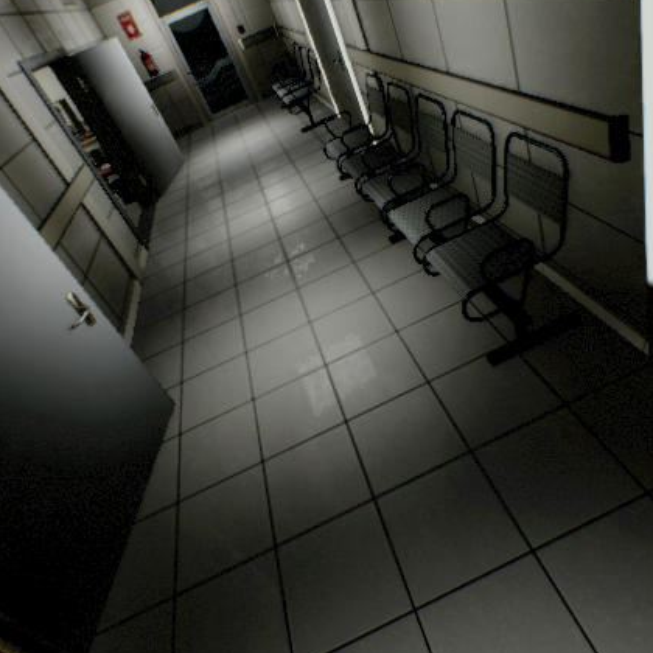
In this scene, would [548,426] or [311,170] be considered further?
[311,170]

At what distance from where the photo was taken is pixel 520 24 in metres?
2.07

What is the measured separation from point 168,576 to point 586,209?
2643 mm

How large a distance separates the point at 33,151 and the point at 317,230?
2465 mm

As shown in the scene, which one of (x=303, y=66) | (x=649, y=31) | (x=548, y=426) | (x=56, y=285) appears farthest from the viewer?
(x=303, y=66)

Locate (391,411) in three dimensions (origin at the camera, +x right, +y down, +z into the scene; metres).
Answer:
(0.35, 0.44, 2.73)

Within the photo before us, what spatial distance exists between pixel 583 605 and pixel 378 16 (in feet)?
13.0

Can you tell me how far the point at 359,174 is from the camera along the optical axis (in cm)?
408

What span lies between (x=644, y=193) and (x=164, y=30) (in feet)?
32.2

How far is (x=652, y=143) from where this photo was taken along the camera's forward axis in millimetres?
1653

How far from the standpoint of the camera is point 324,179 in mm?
5530

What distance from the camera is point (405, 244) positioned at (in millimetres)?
3895

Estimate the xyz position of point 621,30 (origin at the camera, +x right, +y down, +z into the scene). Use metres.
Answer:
(1.01, -1.02, 1.57)

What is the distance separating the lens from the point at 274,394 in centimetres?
318

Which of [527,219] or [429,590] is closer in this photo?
[429,590]

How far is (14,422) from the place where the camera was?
225 centimetres

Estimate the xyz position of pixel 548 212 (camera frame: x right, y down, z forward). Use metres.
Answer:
(1.13, -0.59, 2.44)

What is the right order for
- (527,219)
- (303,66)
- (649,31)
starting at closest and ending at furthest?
(649,31) → (527,219) → (303,66)

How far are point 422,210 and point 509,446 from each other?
164 centimetres

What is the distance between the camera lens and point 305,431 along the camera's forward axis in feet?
9.36

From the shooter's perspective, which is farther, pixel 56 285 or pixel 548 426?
pixel 56 285

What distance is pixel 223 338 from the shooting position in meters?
3.86

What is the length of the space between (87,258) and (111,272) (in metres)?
0.36
